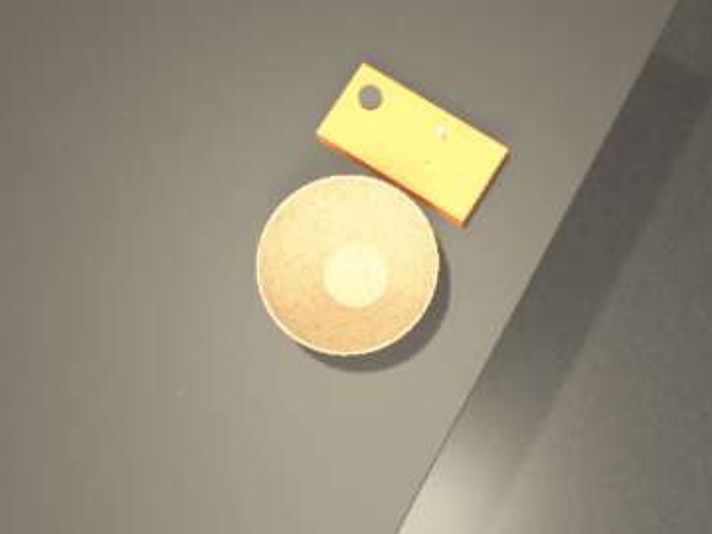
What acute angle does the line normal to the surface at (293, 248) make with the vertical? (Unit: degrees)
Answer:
59°
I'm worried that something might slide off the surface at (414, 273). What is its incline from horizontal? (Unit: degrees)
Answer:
59°
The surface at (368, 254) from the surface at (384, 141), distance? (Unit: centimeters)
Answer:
12.3 centimetres
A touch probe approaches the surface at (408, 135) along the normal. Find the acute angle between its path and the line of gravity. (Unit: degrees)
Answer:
0°
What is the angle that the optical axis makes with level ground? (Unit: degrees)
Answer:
80°
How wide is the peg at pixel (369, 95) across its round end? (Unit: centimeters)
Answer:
2.7 centimetres
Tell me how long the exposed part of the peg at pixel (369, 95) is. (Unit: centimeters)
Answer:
0.8 centimetres
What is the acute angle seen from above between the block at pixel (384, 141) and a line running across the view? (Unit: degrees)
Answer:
33°
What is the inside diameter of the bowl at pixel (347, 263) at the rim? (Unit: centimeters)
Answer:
17.0 centimetres
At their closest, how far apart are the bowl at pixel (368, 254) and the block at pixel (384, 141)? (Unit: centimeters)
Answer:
4.4 centimetres
